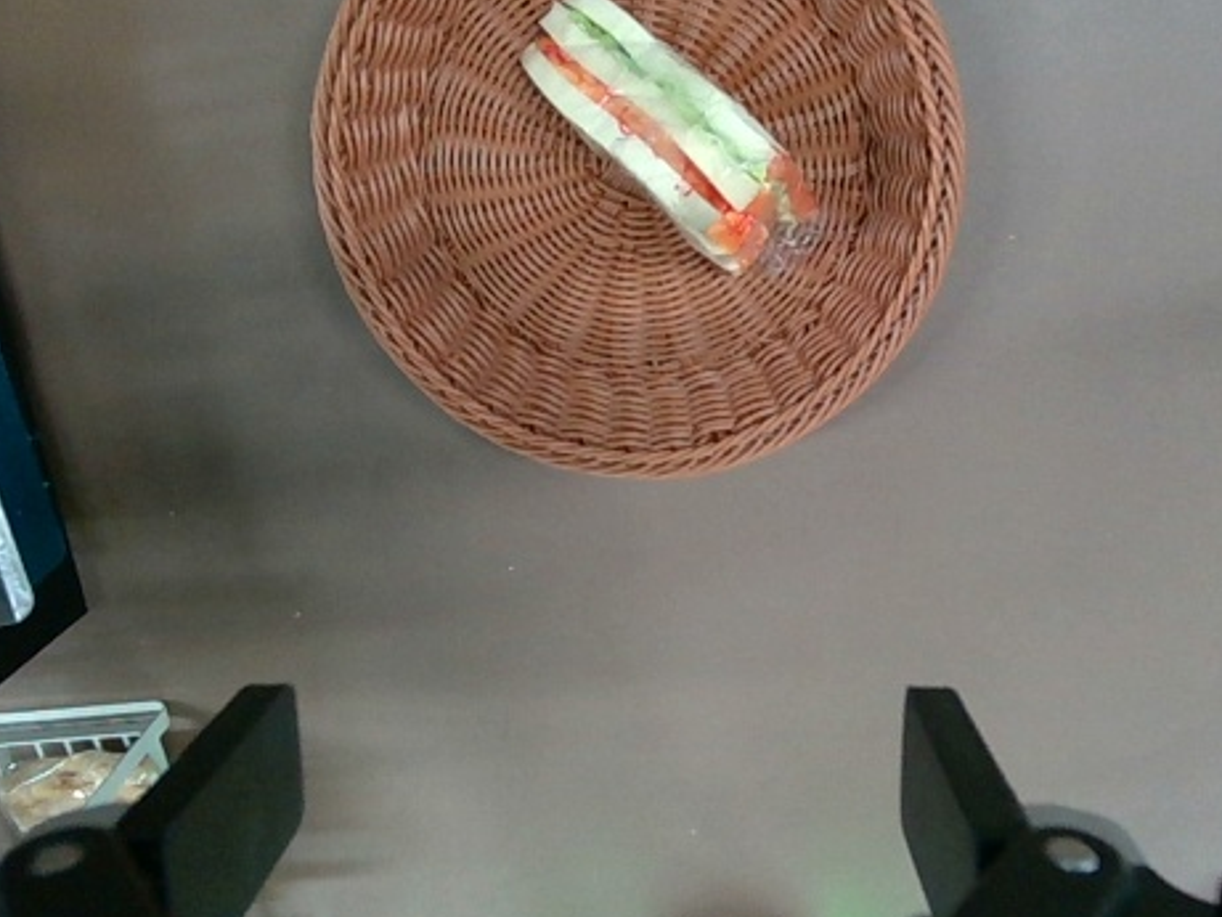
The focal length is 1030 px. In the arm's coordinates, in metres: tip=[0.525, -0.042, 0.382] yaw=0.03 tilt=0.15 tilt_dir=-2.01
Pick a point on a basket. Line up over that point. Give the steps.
Basket: pixel (510, 269)
Where the gripper would land: (706, 265)
Gap right in the picture: about -0.099 m
Gap up in the picture: about -0.003 m
Picture right, in the arm's axes = (cos(yaw), sin(yaw)) = (cos(0.03), sin(0.03)) = (1.000, 0.030)
Picture up, in the arm's axes = (-sin(yaw), cos(yaw)) = (-0.030, 1.000)
Move = gap right * picture right + gap up * picture up = -0.099 * (1.000, 0.030) + (-0.003) * (-0.030, 1.000) = (-0.099, -0.006) m
New position = tip + move = (0.525, -0.042) + (-0.099, -0.006) = (0.426, -0.048) m
Length of the move = sqrt((-0.099)^2 + (-0.006)^2) = 0.099 m
Lined up before the move (within 0.02 m)? 0.099 >= 0.02, so no
